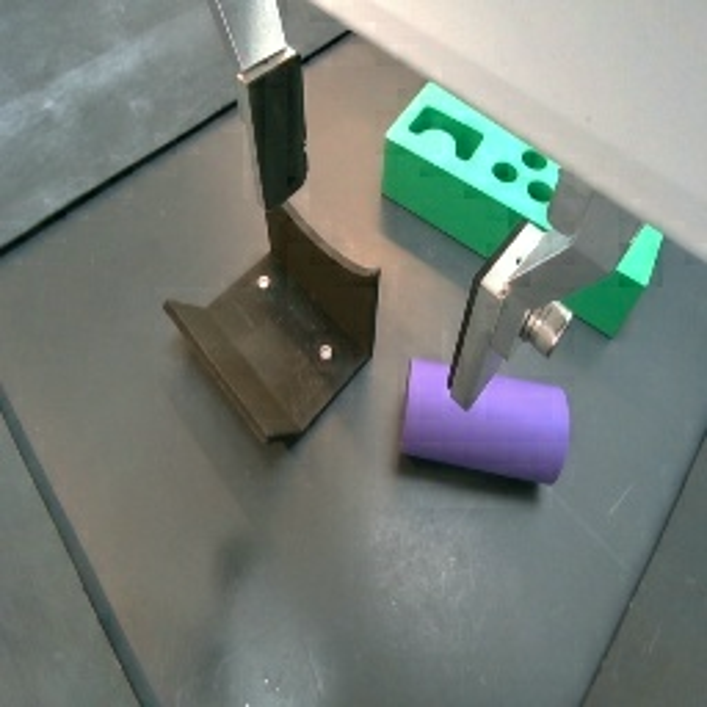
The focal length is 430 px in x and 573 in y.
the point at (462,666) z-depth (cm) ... 25
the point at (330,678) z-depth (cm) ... 25
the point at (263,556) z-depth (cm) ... 28
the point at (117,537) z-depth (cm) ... 28
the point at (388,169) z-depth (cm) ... 41
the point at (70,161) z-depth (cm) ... 40
